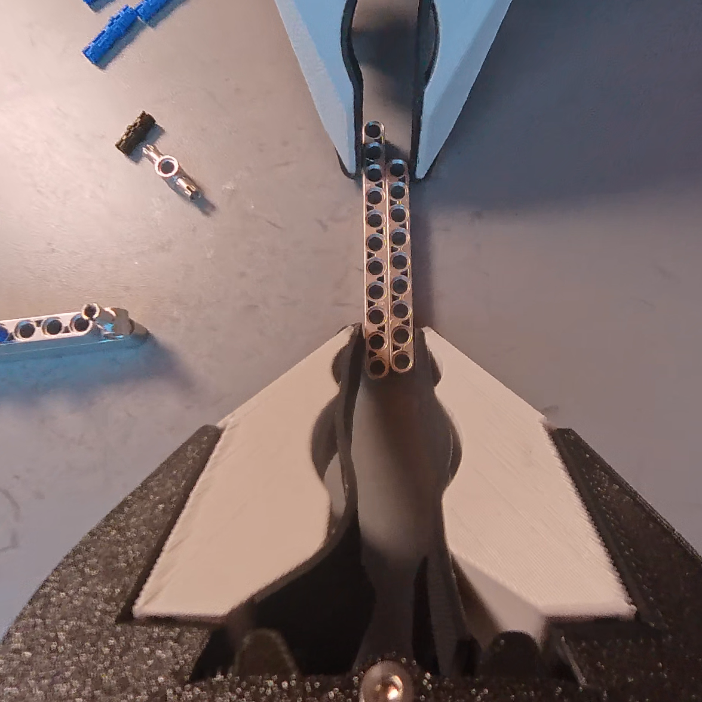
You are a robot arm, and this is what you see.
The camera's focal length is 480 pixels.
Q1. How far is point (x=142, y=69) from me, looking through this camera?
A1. 0.190m

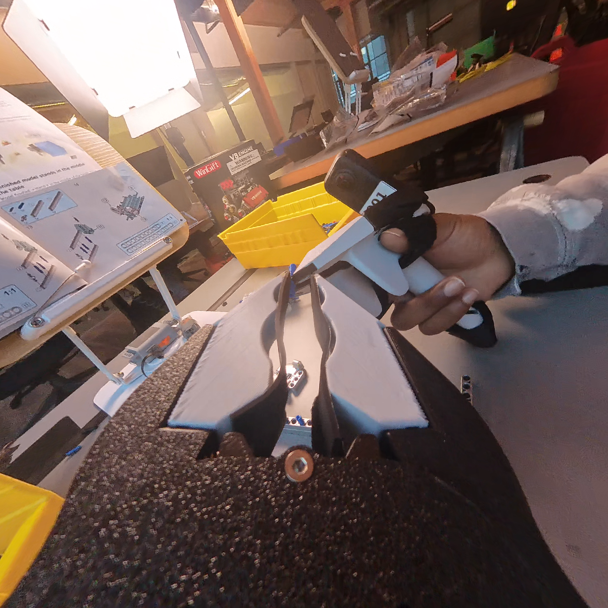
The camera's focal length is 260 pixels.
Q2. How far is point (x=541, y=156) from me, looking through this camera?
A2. 0.814m

